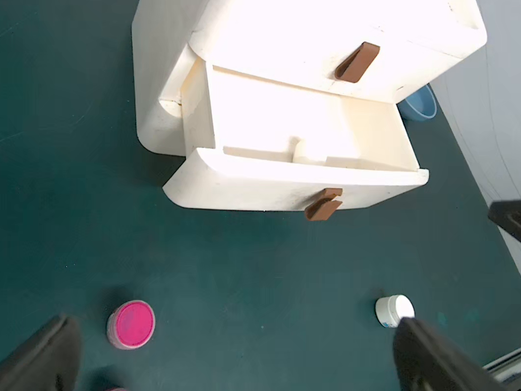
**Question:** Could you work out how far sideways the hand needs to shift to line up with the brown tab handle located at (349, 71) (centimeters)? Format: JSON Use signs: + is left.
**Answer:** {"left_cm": -9.5}

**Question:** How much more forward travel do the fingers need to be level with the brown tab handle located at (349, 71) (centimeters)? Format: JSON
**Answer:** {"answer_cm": 21.9}

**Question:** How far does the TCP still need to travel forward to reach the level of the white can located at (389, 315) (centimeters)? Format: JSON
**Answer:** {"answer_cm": 21.9}

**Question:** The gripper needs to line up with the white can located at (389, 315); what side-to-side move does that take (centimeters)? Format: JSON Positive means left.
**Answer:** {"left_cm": -18.8}

